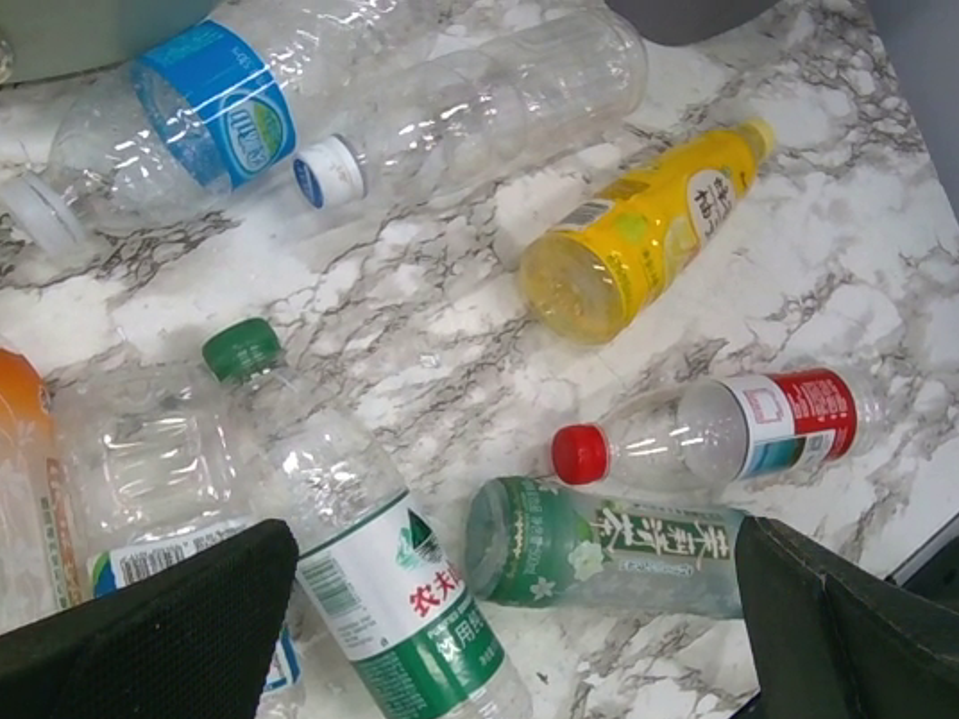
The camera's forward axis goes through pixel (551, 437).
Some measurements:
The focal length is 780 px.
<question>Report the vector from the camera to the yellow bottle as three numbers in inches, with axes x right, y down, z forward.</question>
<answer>(1.1, -3.5, 15.4)</answer>
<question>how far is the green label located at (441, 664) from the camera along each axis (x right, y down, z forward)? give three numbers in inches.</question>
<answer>(-1.9, 3.9, 13.2)</answer>
